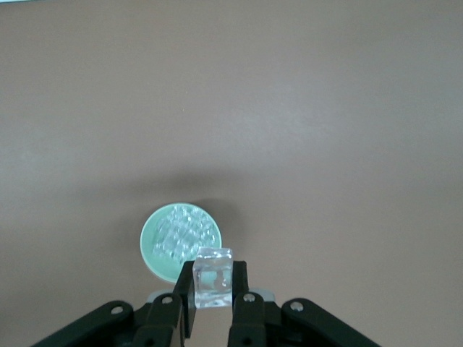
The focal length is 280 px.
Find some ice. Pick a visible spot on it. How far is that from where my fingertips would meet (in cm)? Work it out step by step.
Where the fingertips would meet: at (214, 276), depth ≈ 16.4 cm
Ice: at (213, 267), depth ≈ 14.4 cm
Ahead = object depth - fingertip depth = 14.4 - 16.4 = -2.0 cm
Right of the fingertips ≈ 0.0 cm
Down from the fingertips ≈ -1.2 cm
Distance = √(ahead² + right² + down²) = √((-2.0)² + 0.0² + (-1.2)²) = 2.3 cm
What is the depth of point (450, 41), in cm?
48.5
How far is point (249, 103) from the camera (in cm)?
49.4
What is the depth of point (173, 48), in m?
0.486
